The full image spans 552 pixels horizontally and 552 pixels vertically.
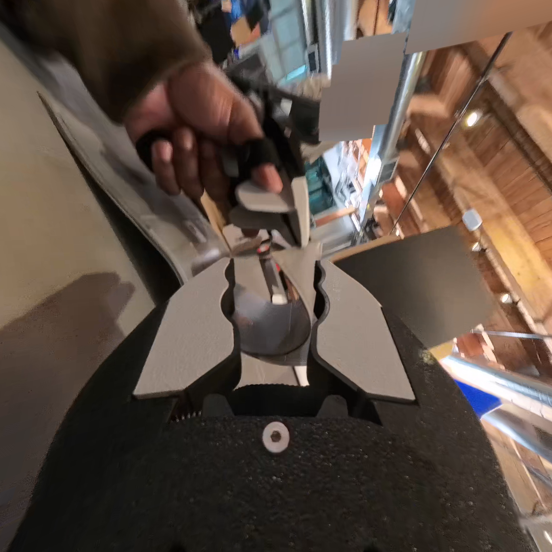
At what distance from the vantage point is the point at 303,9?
195.71 inches

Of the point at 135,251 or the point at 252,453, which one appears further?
the point at 135,251

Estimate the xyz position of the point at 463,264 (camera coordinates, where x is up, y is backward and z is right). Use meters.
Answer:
(0.032, -0.658, 0.532)

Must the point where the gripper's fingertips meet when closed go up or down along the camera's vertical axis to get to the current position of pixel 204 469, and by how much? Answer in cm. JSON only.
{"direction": "down", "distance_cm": 4.6}

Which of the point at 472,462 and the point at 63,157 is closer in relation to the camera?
the point at 472,462

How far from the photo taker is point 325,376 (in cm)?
7.1

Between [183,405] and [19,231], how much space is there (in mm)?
125

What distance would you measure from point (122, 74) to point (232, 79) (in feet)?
0.318

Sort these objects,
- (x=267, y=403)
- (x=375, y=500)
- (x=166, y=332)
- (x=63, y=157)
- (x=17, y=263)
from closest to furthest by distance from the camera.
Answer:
(x=375, y=500) → (x=166, y=332) → (x=17, y=263) → (x=63, y=157) → (x=267, y=403)

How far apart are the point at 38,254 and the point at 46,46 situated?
14.7 cm

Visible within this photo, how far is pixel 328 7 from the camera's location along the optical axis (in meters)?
4.216

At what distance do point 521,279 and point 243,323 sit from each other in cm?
390.9

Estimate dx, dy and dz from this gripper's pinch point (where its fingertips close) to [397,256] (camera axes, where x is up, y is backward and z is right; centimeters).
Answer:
(4.5, -47.5, 32.6)

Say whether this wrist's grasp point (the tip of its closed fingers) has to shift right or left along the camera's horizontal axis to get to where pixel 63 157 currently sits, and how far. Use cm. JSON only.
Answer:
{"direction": "left", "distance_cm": 13.7}

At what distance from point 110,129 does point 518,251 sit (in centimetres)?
406.2

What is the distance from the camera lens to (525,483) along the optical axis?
408.0 centimetres

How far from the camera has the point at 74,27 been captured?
14.0 centimetres

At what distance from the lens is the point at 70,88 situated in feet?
0.585

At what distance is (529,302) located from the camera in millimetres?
2707

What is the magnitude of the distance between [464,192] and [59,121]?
4102 mm

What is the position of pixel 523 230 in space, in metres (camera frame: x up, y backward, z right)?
(0.564, -2.850, 3.041)

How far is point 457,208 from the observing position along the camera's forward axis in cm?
390.9

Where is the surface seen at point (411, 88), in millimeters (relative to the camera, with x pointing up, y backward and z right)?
(2307, -2857, 1669)

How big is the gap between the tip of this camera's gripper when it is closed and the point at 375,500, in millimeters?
115

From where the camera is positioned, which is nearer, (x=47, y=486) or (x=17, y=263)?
(x=47, y=486)

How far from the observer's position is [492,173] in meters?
2.987

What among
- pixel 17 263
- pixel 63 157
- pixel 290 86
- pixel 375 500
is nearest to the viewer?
pixel 375 500
